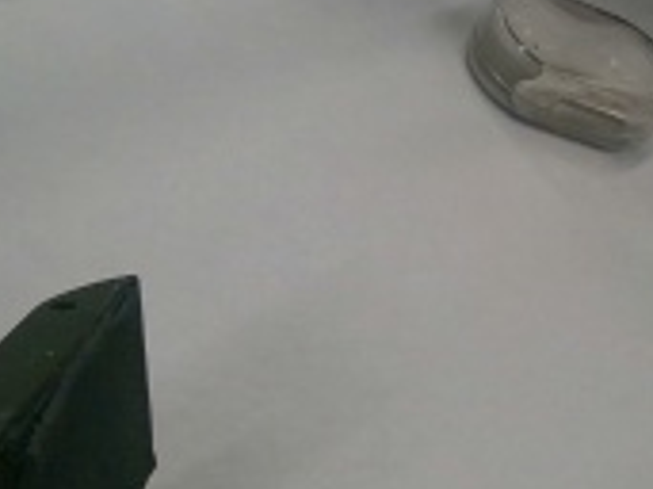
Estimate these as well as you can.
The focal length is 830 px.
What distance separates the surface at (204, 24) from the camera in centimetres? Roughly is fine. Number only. 21
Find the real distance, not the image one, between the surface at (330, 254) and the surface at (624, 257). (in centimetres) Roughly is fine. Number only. 9
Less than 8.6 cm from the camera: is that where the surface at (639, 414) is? no
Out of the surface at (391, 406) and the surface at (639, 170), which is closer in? surface at (391, 406)
